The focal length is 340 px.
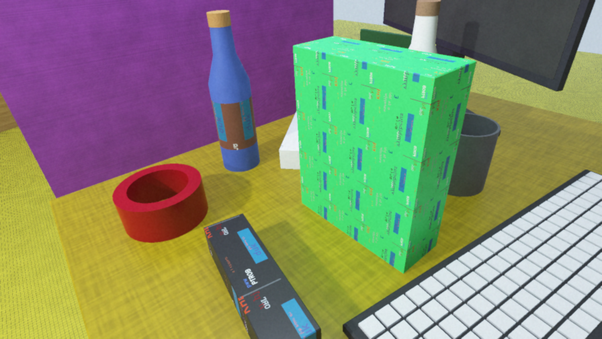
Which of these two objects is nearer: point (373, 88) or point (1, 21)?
point (373, 88)

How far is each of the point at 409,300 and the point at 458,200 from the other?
0.20 metres

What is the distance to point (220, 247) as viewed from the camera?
13.93 inches

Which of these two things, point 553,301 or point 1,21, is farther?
point 1,21

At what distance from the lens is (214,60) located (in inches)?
18.67

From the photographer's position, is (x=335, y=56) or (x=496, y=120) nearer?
(x=335, y=56)

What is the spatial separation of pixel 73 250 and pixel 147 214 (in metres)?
0.11

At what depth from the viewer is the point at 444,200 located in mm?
356

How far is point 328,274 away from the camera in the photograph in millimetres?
367

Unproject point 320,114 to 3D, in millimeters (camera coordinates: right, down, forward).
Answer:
(21, -59, 369)

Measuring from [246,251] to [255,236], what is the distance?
0.073ft

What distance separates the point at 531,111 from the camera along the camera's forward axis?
695 millimetres

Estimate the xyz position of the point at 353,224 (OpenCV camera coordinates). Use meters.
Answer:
(0.060, 0.064, 0.399)

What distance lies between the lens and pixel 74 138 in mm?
755

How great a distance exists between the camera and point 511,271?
0.34 m

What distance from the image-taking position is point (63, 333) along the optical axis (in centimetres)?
113.2

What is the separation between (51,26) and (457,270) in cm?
79.8
